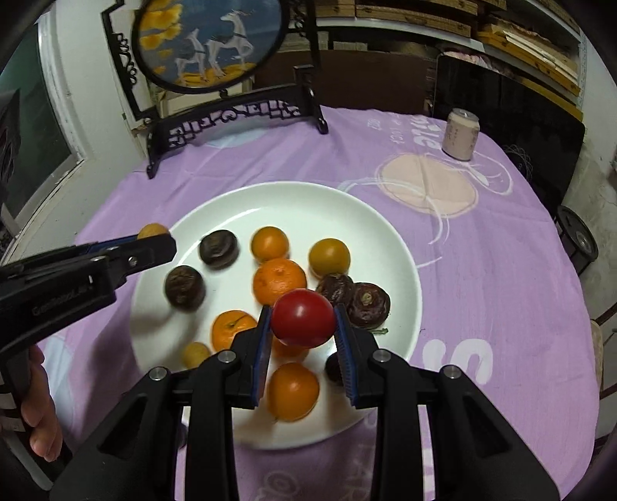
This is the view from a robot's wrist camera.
Before I pick it up, is the red tomato wider than 5 centimetres?
nope

What's the depth of the purple cloth in this frame?
around 16.9 centimetres

which one is more distant the red tomato or the dark purple fruit near (335,288)
the dark purple fruit

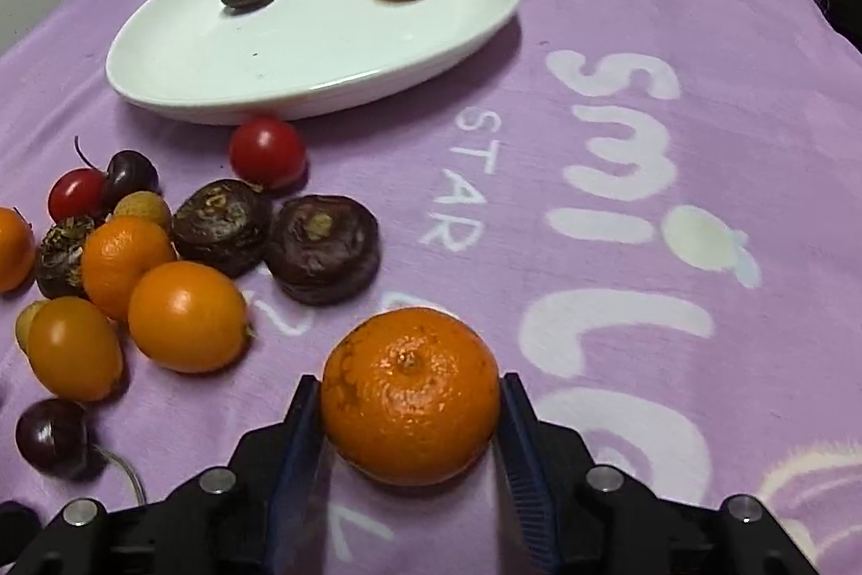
Before I pick it up, is the orange near (409,396) wider than 7.4 centimetres?
nope

What's the depth of the orange near (409,396) in this frame?
around 10.1 centimetres

which one is more distant the dark cherry near (53,439) or the purple printed cloth
the purple printed cloth

